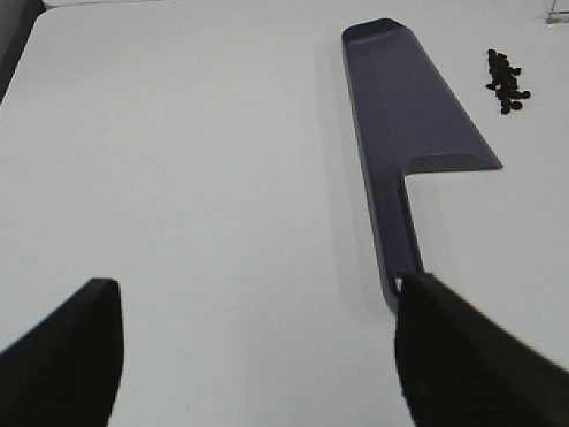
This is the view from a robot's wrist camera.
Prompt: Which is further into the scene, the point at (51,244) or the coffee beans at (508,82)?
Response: the coffee beans at (508,82)

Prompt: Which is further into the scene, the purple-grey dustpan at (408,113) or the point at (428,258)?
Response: the purple-grey dustpan at (408,113)

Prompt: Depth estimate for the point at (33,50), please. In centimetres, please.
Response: 59.1 centimetres

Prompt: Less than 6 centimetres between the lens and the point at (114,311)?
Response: no

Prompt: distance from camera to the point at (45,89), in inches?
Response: 21.8 inches

